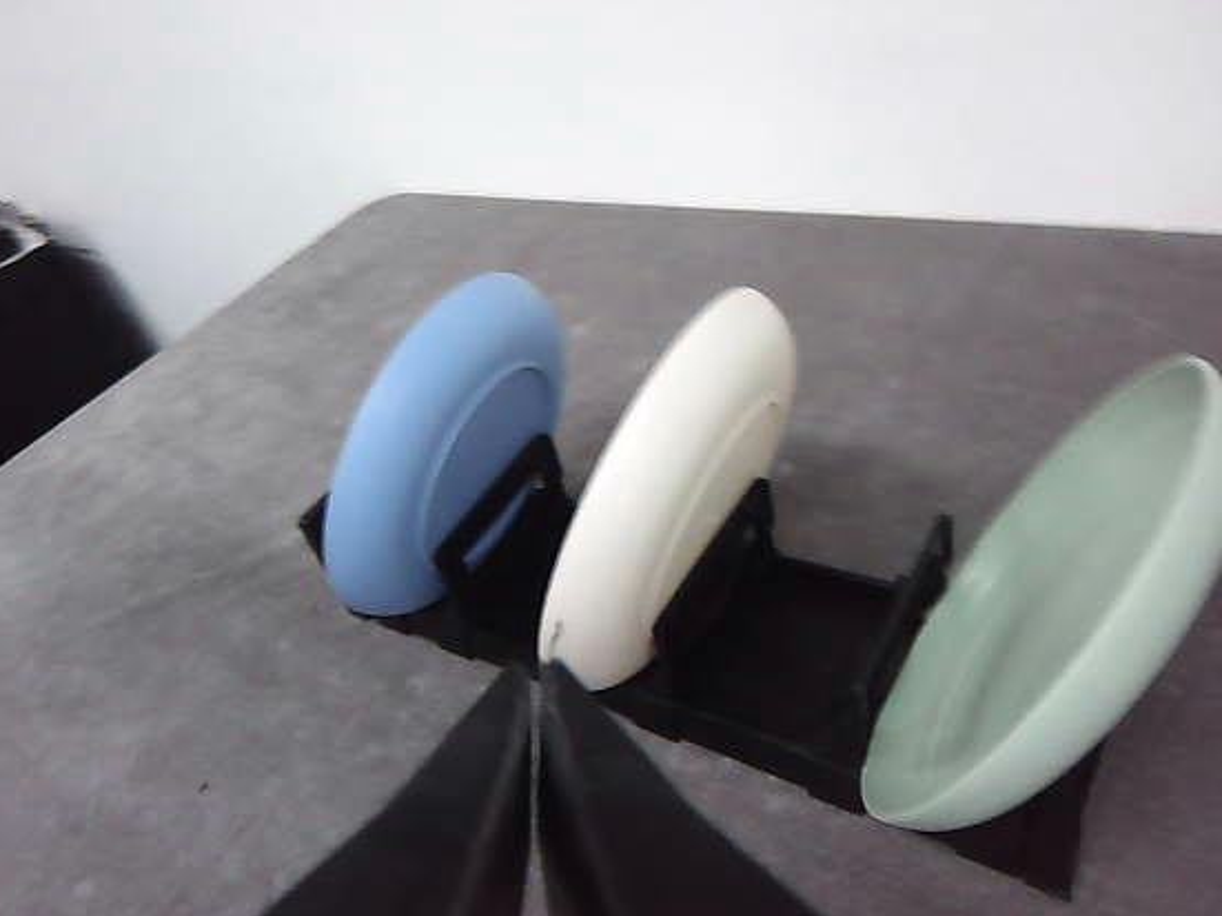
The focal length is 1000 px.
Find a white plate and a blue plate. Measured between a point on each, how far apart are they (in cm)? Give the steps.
White plate: pixel (697, 435), depth ≈ 37.0 cm
Blue plate: pixel (464, 391), depth ≈ 47.6 cm
Difference across the image ≈ 9.6 cm
Depth difference = 47.6 - 37.0 = 10.6 cm
Total distance = √(difference across the image² + depth difference²) = √(9.6² + 10.6²) = 14.3 cm
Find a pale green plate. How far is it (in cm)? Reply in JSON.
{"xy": [1072, 602], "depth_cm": 40.2}
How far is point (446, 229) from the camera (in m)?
1.022
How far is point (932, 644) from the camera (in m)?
0.443
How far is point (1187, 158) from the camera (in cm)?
64.3
